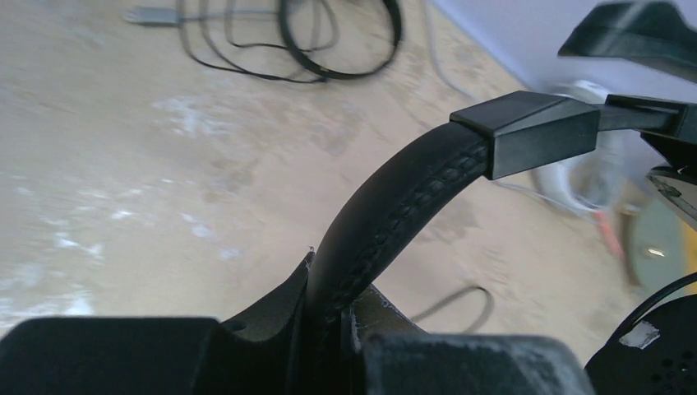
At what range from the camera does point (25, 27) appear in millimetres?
321

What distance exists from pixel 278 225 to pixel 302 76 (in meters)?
0.18

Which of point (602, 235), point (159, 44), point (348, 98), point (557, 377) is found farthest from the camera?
point (602, 235)

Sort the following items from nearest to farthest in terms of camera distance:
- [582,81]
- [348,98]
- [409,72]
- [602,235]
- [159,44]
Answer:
[159,44] → [348,98] → [409,72] → [582,81] → [602,235]

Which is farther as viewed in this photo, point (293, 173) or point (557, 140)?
point (293, 173)

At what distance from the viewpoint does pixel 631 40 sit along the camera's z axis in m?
0.08

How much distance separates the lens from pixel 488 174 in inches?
3.11

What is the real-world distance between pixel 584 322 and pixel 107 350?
734mm

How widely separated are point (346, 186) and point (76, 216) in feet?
0.90

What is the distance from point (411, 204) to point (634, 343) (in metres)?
0.14

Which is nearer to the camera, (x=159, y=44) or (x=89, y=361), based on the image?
(x=89, y=361)

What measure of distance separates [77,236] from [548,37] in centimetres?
64.7

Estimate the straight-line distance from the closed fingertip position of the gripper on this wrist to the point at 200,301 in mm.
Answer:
266

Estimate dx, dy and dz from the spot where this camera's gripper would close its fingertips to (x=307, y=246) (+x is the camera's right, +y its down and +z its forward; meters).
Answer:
(-0.046, 0.028, 0.262)

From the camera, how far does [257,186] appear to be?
39.4cm

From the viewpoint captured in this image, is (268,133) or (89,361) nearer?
(89,361)

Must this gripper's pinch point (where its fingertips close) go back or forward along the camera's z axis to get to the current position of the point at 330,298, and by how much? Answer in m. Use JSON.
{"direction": "back", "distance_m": 0.063}

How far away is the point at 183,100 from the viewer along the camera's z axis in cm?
37.1

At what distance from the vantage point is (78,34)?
337 millimetres

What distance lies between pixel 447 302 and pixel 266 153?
1.017 feet

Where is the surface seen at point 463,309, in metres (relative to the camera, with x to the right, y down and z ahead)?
(0.155, 0.152, 0.496)

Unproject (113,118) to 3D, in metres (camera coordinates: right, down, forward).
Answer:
(-0.235, -0.081, 0.342)

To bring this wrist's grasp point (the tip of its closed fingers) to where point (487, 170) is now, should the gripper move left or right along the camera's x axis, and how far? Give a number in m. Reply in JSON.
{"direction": "right", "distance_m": 0.038}

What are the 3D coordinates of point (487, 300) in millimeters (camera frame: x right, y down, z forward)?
(196, 146, 516)

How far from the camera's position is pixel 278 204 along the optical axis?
401mm

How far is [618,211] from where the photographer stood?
67.4 cm

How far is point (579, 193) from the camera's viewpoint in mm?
601
